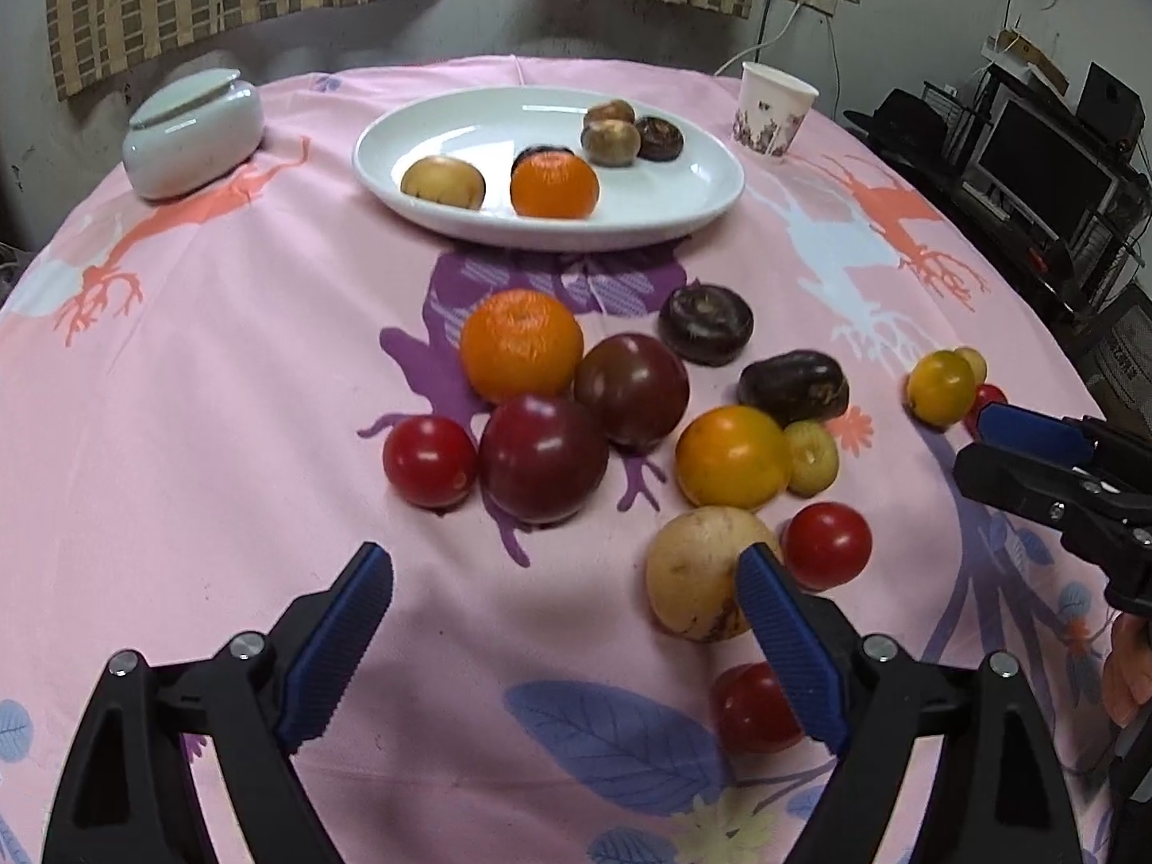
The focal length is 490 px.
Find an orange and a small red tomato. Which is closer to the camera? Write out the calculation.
Orange: pixel (520, 341), depth ~ 16.3 cm
Small red tomato: pixel (427, 456), depth ~ 14.3 cm
Comparison: 14.3 < 16.3
Closer to the camera: small red tomato
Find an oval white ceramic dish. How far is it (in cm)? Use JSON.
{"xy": [648, 201], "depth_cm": 28.9}
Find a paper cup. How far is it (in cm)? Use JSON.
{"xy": [776, 101], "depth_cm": 31.8}
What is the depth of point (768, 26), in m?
0.803
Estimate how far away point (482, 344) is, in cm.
16.4
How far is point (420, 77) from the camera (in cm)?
42.3
